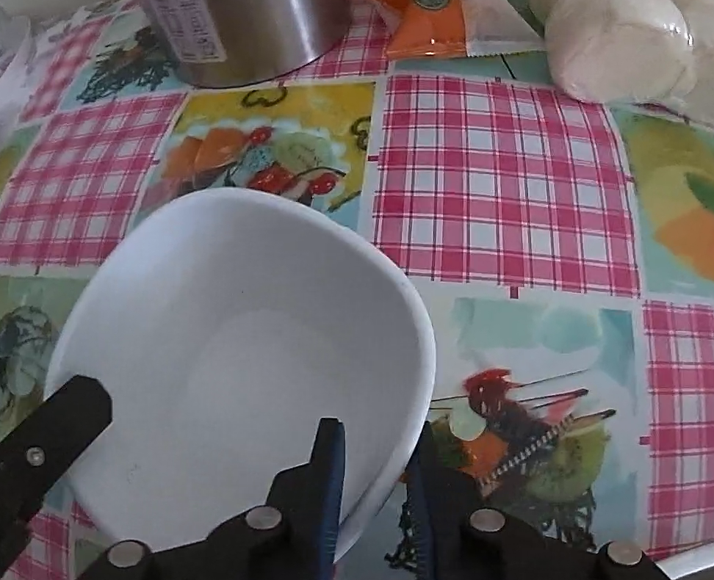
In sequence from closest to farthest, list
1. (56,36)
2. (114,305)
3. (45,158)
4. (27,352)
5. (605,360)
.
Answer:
(114,305) < (605,360) < (27,352) < (45,158) < (56,36)

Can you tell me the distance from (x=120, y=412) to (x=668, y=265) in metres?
0.231

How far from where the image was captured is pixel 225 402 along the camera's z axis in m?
0.154

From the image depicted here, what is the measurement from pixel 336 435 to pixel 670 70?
23.5cm

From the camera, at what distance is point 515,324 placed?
0.172 m

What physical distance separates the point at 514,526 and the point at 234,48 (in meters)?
0.249

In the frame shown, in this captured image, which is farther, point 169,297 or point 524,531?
point 169,297

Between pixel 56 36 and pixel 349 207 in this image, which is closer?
pixel 349 207

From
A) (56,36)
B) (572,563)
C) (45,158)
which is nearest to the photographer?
(572,563)

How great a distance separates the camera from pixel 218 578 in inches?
2.28

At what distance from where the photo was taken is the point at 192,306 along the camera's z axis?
0.503 feet

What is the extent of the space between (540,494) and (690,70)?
0.732 feet

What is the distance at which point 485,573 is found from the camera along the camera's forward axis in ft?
0.208

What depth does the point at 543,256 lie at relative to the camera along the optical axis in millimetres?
180

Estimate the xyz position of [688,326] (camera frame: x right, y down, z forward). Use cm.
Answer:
(14.8, 1.4, 16.2)

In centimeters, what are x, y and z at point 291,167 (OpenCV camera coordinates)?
(-3.1, -6.0, 21.2)

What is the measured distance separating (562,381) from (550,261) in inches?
2.03

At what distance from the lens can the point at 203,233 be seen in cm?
13.9

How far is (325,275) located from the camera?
13.6 centimetres

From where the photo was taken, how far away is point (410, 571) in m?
0.140

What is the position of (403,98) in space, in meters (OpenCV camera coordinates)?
(0.024, -0.100, 0.221)

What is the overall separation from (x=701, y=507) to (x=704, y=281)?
0.104 m
